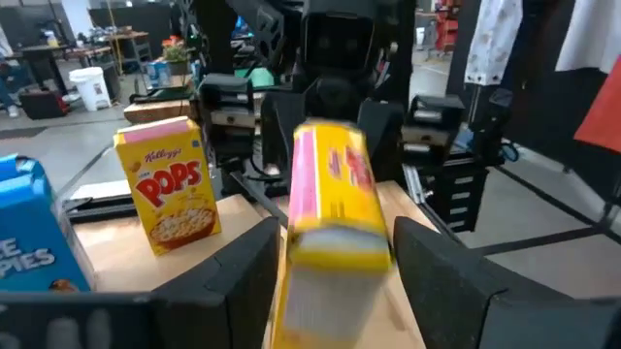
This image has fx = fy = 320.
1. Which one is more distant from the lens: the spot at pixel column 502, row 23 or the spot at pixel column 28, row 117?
spot at pixel column 28, row 117
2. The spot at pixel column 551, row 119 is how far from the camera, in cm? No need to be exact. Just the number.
268
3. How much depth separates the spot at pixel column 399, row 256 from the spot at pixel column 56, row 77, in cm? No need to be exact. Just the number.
462
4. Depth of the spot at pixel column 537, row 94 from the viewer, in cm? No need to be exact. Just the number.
277
